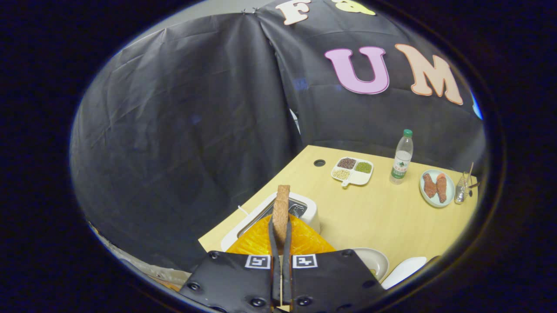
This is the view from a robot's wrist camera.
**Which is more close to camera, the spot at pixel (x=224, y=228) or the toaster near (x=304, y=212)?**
toaster near (x=304, y=212)

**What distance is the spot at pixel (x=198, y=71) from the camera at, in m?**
0.444

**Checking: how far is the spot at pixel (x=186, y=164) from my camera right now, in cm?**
55.4

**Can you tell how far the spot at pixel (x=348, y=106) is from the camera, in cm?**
59.5

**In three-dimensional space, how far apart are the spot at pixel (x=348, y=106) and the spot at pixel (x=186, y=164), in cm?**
83.7

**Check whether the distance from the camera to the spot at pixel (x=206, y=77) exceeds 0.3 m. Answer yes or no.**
Yes.

